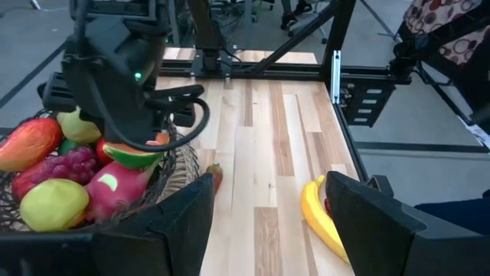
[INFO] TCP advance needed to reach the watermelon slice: 10.6 inches
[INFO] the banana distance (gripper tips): 14.4 inches
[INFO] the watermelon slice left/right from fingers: left by 7.7 inches
